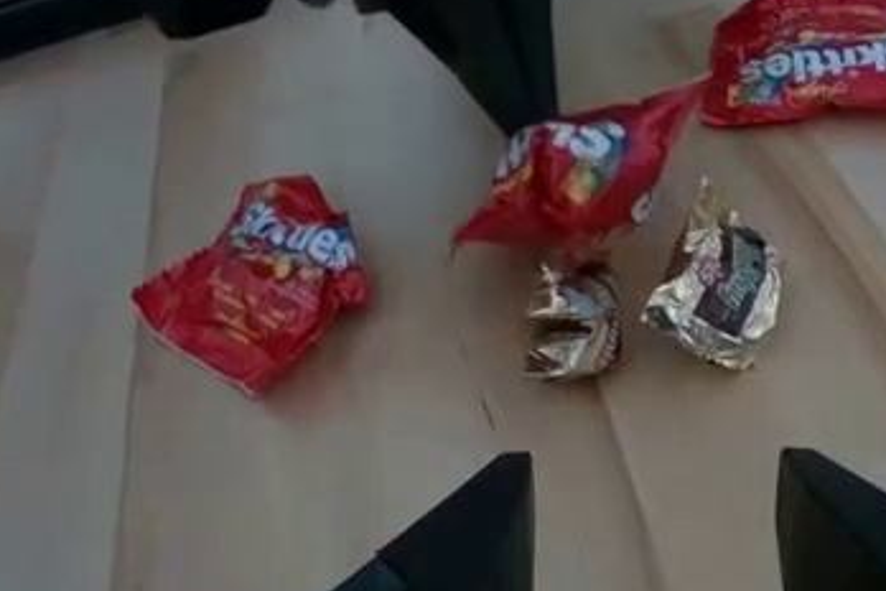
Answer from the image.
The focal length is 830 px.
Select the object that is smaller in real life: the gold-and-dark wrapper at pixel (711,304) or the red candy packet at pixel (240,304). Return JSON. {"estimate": "gold-and-dark wrapper"}
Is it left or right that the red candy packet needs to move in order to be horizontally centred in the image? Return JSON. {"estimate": "right"}
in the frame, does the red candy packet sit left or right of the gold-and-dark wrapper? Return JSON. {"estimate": "left"}
